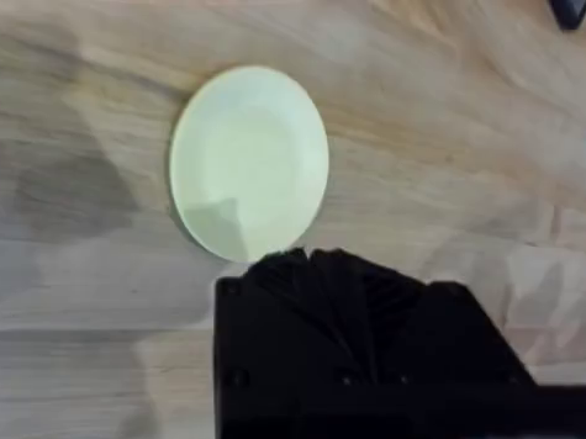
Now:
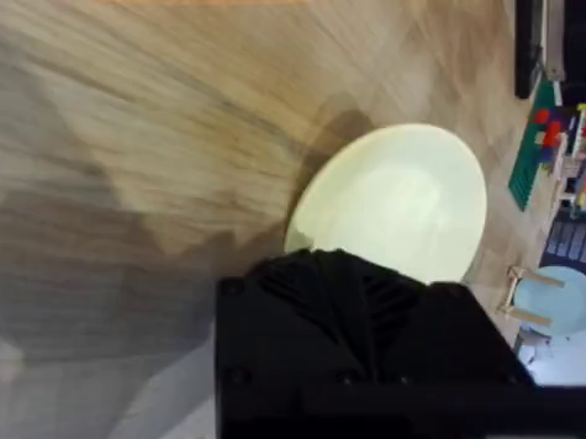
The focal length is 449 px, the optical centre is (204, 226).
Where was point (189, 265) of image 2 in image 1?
[76, 181]
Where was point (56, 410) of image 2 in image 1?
out of view
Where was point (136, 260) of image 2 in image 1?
[24, 173]
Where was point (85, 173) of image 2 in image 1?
out of view
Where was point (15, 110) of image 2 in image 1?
out of view
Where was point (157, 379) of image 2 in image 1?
[62, 262]
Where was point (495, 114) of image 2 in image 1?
[517, 50]
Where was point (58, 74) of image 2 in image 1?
out of view
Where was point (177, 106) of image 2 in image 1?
[39, 69]
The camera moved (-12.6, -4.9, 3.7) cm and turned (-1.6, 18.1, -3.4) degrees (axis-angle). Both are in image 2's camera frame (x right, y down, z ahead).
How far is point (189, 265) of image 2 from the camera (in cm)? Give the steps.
Match in image 1: (76, 181)
Lens distortion: small
Corrected for the turn = (76, 181) rotated by (1.6, -18.1, 3.4) degrees = (-96, 147)
Disparity in x = -96 - 189 = -285 px
Pixels from centre = -96 - 204 = -300 px
Depth = (focal length · move right - pixels from centre · move ahead) / disparity = (449 · (-12.6) - (-300) · 3.7) / (-285) = (-5657.4 - (-1110)) / (-285) = -4547.4 / (-285) = 16.0 cm
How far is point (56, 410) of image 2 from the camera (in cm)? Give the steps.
Match in image 1: out of view, so can't triangulate
Depth by eye ≈ 13.2 cm
